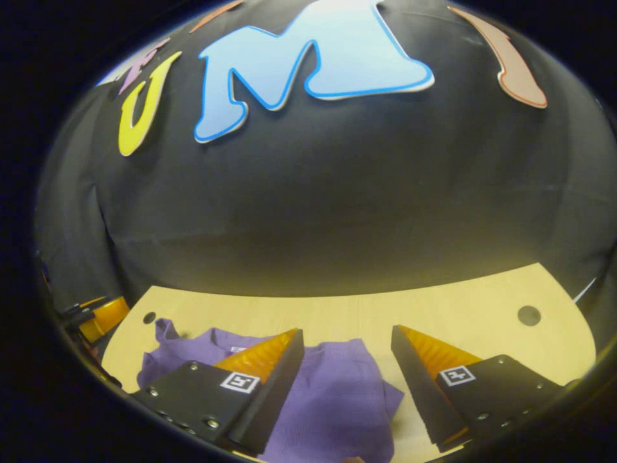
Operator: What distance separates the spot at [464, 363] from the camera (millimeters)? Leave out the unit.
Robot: 57
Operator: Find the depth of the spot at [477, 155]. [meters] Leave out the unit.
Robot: 0.193
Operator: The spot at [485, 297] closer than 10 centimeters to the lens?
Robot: No.
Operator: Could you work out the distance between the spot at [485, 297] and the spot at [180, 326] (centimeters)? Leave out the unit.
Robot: 65.1
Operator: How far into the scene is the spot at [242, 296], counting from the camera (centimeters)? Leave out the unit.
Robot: 44.5
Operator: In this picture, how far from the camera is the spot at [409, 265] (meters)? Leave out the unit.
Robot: 0.315
